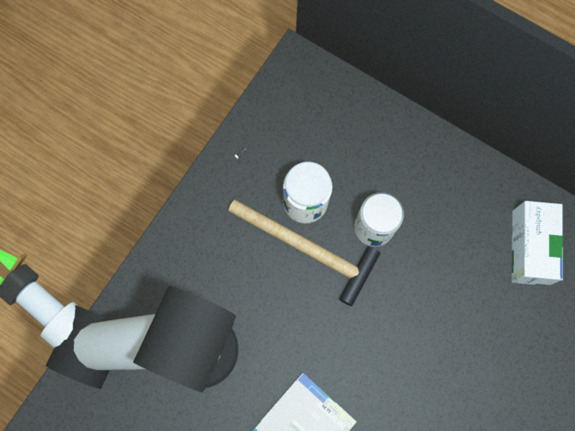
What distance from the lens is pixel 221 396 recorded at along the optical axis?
1238mm

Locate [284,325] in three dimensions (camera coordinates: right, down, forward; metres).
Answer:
(-0.006, 0.197, 1.270)

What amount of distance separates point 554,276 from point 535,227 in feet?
0.29

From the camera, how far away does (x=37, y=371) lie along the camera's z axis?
2005mm

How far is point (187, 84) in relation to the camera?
7.304 ft

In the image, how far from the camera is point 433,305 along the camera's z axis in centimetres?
128.3

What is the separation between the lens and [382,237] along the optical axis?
1.23m

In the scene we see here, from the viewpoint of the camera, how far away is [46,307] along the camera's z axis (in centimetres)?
118.5

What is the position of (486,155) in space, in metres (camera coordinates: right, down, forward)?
(0.379, -0.114, 1.355)

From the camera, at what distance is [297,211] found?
124.1 centimetres

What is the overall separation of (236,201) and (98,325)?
0.34 metres

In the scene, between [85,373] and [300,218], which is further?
[300,218]

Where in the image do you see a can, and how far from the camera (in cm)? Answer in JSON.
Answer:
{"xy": [379, 219], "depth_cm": 120.7}

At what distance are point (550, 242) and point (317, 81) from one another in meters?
0.53

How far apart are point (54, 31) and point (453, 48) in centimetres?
148.2

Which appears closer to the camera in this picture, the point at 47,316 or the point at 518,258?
the point at 47,316

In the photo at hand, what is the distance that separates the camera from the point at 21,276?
118.4 cm

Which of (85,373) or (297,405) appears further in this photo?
(297,405)

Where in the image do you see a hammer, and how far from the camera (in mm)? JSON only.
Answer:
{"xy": [314, 251], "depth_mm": 1279}
